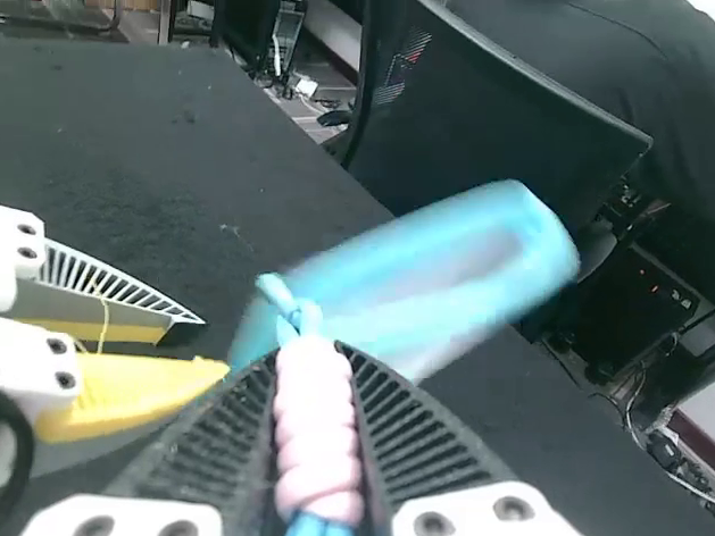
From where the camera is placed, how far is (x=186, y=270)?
0.396 meters

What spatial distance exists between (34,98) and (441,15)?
45.2 centimetres

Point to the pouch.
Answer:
(450, 274)

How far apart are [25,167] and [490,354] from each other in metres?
0.416

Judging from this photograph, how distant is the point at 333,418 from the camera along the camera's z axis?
0.343 feet

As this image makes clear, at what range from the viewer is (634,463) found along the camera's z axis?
1.445 ft

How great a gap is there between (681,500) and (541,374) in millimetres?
148

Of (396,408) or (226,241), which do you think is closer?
(396,408)

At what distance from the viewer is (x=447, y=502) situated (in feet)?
0.258

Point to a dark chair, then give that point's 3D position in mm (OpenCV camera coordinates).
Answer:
[473,123], at (148, -185, 658)

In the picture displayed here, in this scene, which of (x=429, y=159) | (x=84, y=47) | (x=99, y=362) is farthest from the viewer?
(x=429, y=159)

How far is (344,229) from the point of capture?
50.8 cm

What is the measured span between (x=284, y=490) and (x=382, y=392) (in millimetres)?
27

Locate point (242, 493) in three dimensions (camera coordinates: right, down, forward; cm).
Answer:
(-1.9, 3.7, 8.4)

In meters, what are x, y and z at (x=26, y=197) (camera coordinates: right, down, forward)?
(-0.249, -0.053, 0.387)

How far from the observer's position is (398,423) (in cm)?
9.9

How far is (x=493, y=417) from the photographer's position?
0.415m

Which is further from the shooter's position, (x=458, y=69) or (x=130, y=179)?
(x=458, y=69)

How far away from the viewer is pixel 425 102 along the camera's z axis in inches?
27.15
